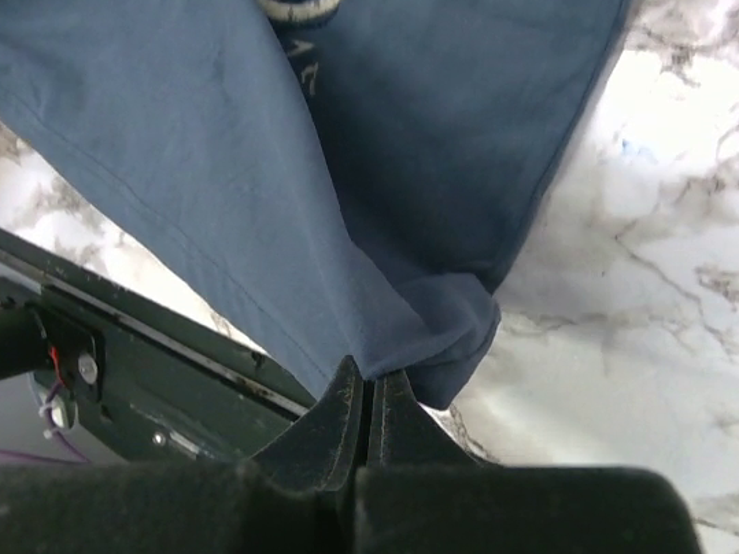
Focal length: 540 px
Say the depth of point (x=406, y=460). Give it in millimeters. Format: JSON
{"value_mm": 76}
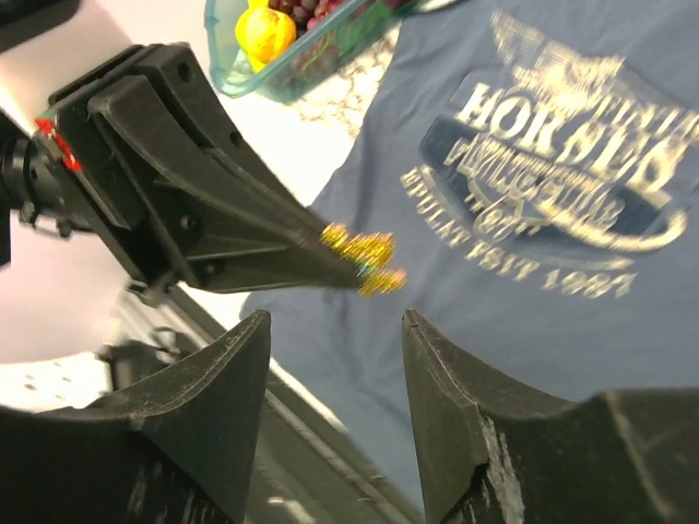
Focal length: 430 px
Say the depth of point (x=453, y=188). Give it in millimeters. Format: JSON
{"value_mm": 424}
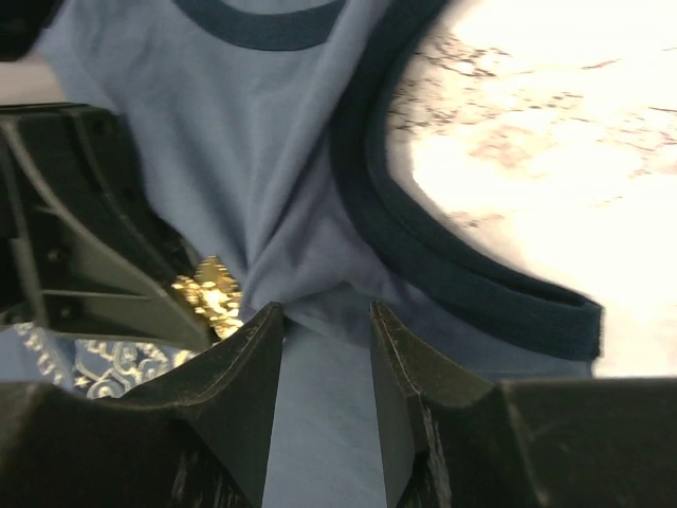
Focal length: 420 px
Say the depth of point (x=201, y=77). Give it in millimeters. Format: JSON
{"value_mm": 210}
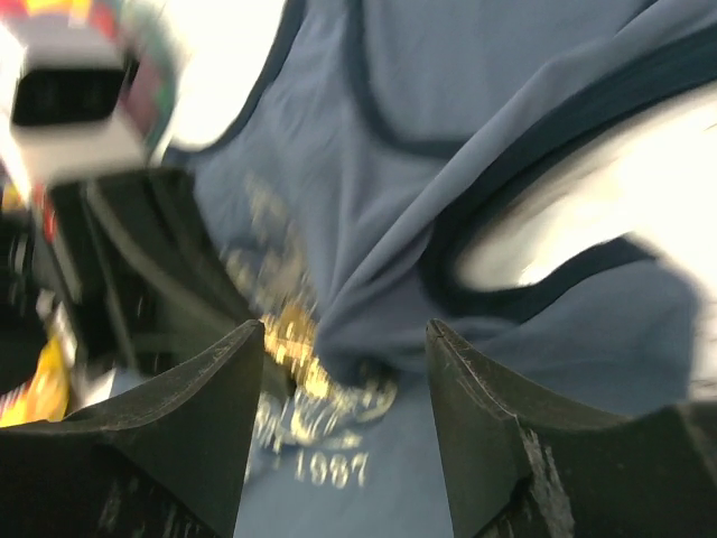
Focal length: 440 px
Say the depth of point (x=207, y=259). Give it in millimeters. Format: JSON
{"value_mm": 203}
